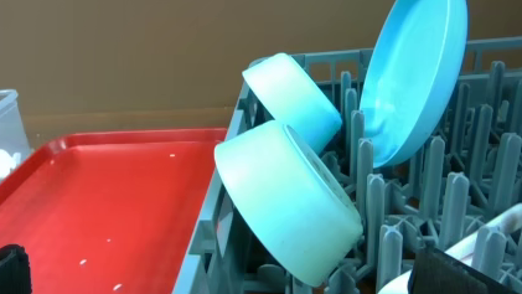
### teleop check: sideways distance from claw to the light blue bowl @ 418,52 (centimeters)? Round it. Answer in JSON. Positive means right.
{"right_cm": 19}

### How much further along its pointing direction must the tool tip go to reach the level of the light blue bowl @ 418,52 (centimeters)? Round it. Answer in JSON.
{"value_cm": 31}

